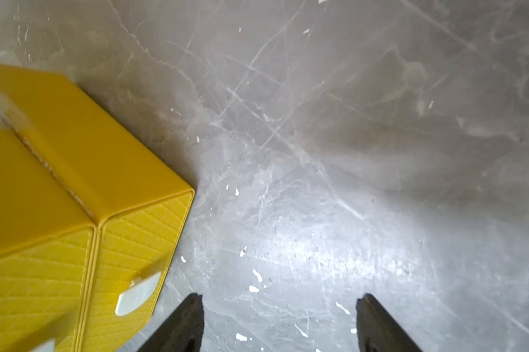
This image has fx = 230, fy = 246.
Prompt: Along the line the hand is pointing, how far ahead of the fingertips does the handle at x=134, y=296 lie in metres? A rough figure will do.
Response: Roughly 0.07 meters.

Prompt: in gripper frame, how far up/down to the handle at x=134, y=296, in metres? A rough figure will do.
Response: Down: 0.09 meters.

